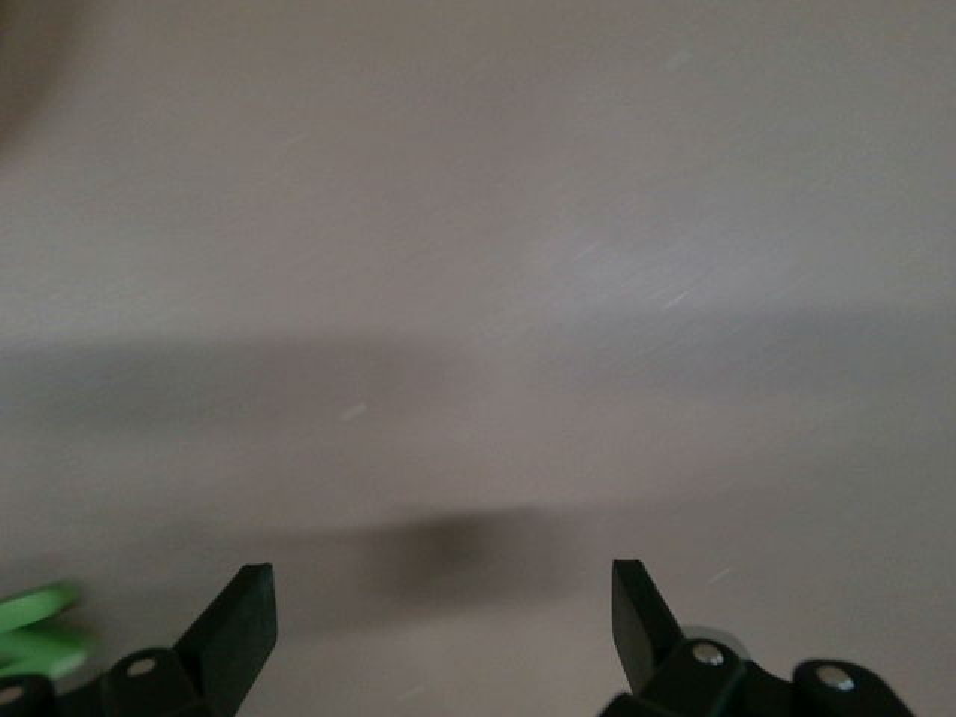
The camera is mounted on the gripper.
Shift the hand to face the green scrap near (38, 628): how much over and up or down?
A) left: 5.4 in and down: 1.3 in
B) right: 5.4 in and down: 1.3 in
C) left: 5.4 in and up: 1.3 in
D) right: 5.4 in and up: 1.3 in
A) left: 5.4 in and down: 1.3 in
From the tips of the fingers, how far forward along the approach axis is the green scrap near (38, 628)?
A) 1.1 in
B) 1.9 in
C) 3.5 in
A) 1.1 in
